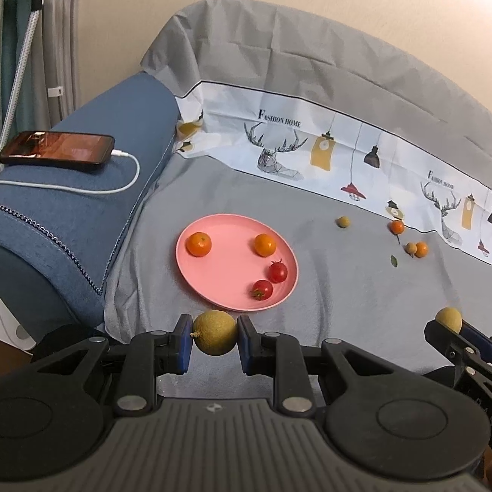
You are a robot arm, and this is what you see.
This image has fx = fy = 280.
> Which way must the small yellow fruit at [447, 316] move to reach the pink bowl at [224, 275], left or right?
Left
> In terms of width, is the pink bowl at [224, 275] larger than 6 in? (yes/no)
Yes
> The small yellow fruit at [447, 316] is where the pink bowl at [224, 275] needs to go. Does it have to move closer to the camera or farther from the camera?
Closer
